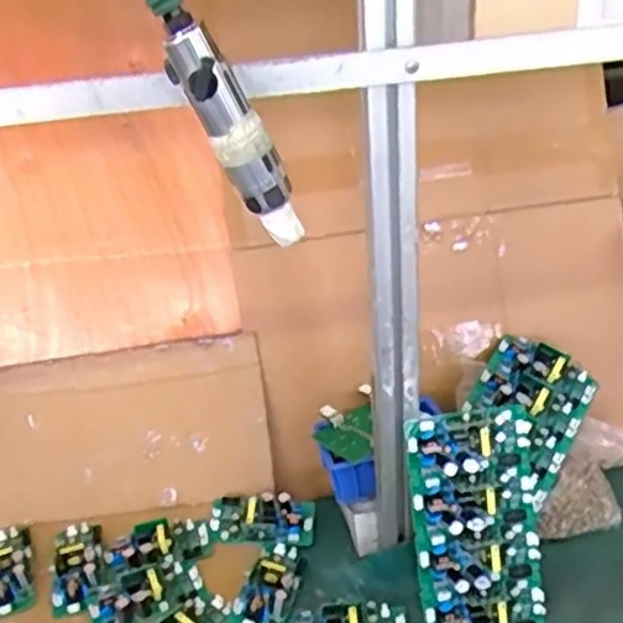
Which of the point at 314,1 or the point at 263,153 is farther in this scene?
the point at 314,1

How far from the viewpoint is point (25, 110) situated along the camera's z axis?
52.6cm

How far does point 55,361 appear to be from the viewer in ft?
3.019

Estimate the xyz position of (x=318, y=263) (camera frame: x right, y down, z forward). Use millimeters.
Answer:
(8, -56, 894)

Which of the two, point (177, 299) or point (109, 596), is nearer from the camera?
point (109, 596)

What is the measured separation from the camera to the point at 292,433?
0.900m

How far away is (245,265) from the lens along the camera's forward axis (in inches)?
35.93

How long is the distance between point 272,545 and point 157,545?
12.6cm

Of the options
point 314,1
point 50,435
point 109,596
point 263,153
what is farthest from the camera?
point 314,1

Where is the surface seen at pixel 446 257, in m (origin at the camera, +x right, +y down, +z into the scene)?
(0.161, -0.064, 0.915)

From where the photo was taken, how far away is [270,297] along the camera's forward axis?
2.977 ft

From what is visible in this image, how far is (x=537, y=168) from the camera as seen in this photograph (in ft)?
2.946

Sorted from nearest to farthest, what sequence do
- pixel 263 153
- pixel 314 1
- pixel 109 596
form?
pixel 263 153 → pixel 109 596 → pixel 314 1

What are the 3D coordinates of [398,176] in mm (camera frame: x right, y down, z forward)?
(70, -108, 612)

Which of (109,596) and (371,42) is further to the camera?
(109,596)

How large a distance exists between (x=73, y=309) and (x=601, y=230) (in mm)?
640

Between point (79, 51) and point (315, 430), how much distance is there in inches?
25.10

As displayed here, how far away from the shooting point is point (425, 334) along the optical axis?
2.988 feet

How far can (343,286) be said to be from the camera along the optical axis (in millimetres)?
895

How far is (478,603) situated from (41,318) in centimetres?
58.8

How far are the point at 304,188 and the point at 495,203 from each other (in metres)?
0.228

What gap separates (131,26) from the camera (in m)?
1.061

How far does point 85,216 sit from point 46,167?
0.077m
